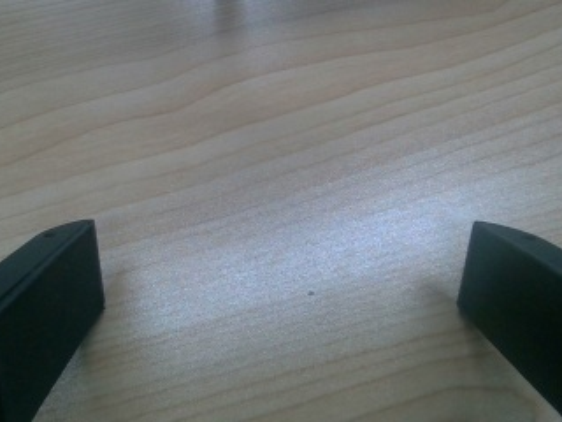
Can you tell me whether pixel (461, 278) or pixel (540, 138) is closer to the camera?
pixel (461, 278)
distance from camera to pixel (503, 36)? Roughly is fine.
15 cm
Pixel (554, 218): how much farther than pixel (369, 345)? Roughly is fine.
2 cm
